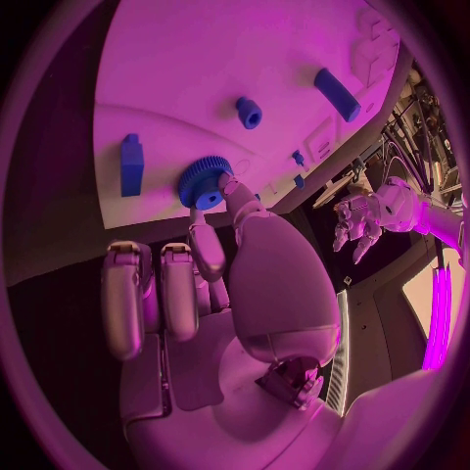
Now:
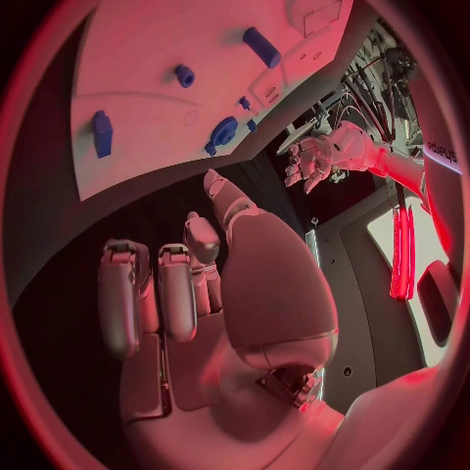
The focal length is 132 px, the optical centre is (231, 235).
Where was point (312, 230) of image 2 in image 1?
[344, 290]
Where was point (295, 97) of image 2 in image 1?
[341, 152]
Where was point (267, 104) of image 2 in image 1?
[318, 159]
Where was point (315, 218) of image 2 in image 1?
[348, 278]
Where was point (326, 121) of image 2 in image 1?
[363, 175]
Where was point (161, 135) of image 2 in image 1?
hidden
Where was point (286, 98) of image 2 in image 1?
[334, 153]
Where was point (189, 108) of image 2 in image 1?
[241, 155]
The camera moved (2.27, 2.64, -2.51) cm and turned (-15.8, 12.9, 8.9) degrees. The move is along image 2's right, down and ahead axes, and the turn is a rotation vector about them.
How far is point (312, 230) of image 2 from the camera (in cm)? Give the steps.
Same point in image 1: (344, 290)
Lens distortion: too large to triangulate
Depth ≈ 277.5 cm
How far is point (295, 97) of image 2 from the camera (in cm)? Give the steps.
Same point in image 1: (341, 152)
Lens distortion: too large to triangulate
Depth ≈ 28.7 cm
